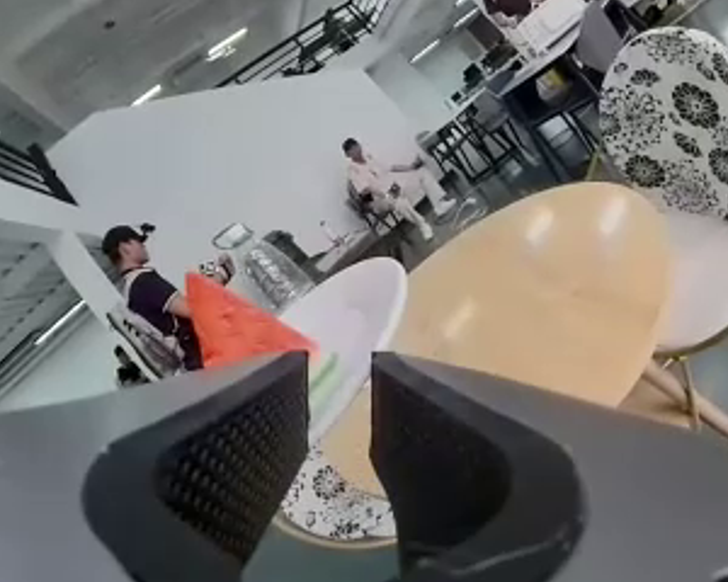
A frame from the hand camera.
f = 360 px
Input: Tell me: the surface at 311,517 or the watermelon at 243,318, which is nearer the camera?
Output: The watermelon at 243,318.
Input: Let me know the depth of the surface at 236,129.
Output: 3.71 m.
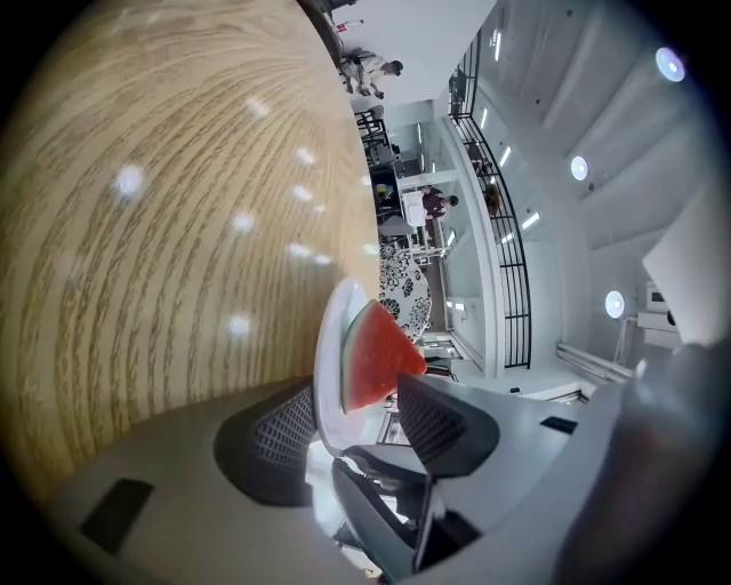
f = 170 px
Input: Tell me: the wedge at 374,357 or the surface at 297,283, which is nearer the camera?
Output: The surface at 297,283.
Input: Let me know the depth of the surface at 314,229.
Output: 0.12 m.
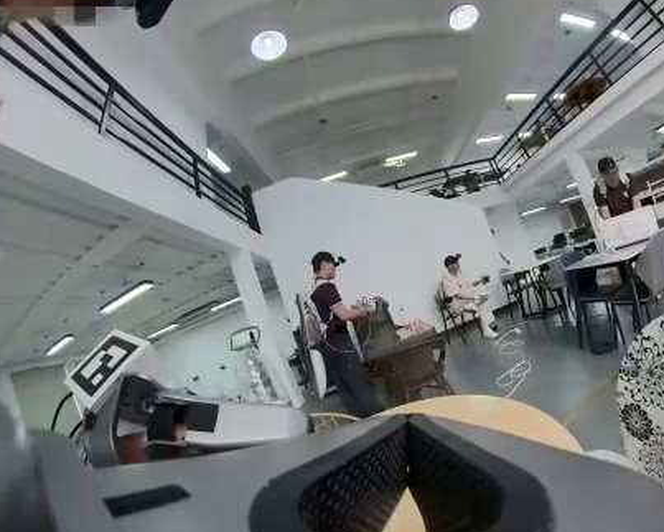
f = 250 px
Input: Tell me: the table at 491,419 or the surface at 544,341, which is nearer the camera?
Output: The table at 491,419.
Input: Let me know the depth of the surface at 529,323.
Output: 2.54 m.
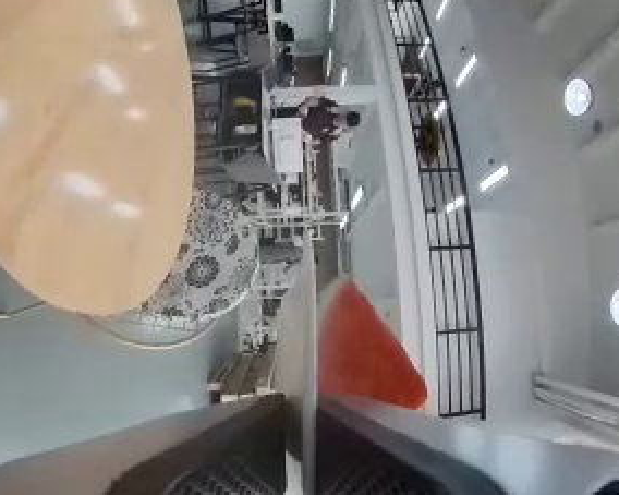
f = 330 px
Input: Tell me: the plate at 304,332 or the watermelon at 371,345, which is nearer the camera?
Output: The plate.
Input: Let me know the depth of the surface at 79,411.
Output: 1.13 m.
